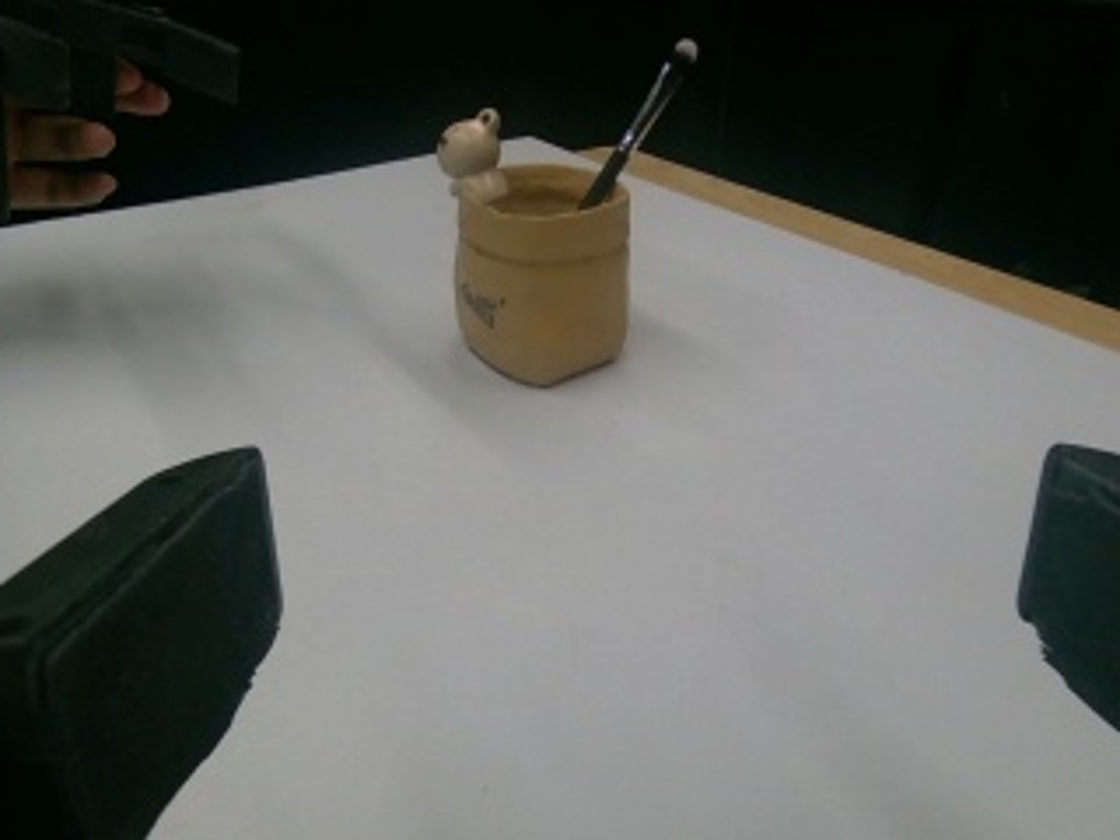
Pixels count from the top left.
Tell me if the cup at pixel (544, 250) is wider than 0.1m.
no
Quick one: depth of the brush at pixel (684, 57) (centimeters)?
Around 31.7cm.
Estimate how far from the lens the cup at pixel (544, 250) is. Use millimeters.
About 303mm.
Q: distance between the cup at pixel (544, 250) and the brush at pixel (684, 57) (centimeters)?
Estimated: 10.3cm.
